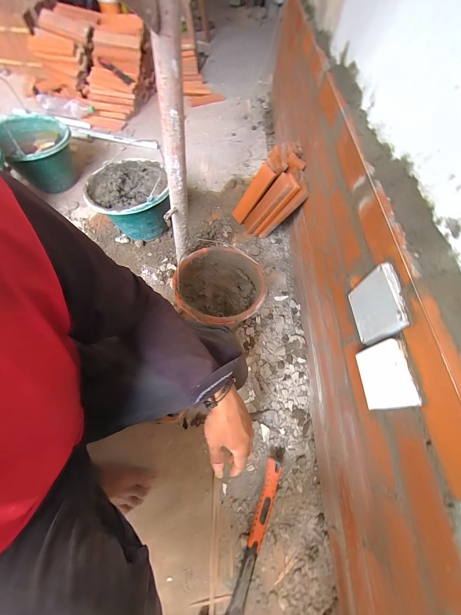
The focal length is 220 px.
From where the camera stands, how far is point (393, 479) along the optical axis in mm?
328

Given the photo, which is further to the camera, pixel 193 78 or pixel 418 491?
pixel 193 78

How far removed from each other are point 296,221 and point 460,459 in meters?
0.766

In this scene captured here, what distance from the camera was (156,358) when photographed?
34.8 cm

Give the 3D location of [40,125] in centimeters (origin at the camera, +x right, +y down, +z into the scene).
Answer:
(-73.2, -70.2, 86.2)

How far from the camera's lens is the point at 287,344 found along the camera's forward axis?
0.660 meters

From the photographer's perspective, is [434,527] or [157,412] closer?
[434,527]

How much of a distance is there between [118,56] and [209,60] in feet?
2.391

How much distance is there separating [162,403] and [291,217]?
779 millimetres

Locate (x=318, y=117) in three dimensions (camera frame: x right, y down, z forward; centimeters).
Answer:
(26.0, -55.9, 65.9)

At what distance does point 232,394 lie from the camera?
1.125ft

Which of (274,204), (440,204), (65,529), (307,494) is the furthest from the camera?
(274,204)

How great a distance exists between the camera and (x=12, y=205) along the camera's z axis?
0.469 ft

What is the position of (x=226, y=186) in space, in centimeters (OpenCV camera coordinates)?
(-1.7, -54.0, 99.8)

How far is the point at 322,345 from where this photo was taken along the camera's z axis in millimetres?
549

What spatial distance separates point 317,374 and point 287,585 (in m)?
0.420

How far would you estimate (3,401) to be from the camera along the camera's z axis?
0.163 metres

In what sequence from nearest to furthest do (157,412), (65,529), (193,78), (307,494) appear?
(65,529) < (157,412) < (307,494) < (193,78)

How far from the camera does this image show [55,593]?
7.81 inches

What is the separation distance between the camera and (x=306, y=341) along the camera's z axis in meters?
0.660

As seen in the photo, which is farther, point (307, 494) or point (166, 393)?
point (307, 494)

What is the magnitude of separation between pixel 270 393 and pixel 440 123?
1098 millimetres

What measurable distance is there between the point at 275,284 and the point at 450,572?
25.83 inches
